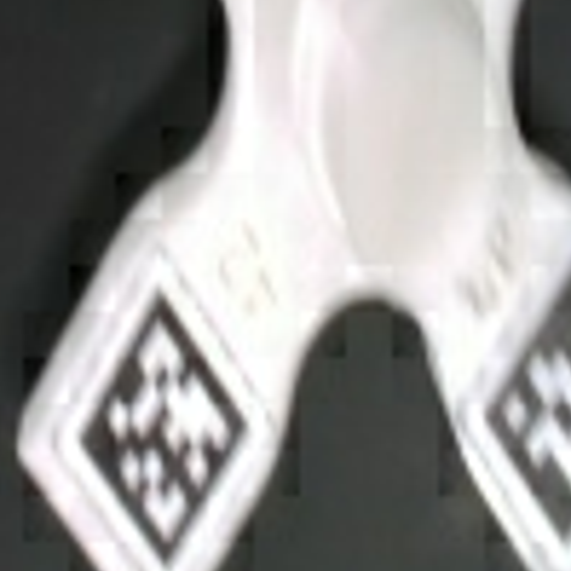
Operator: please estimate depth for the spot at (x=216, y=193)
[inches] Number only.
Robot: 5.4
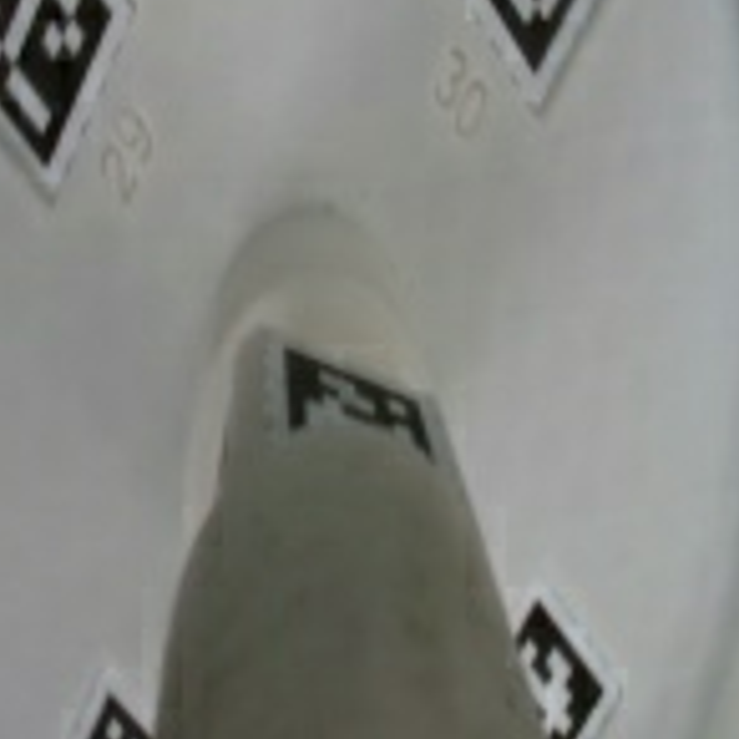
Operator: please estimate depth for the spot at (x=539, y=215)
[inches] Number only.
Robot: 6.1
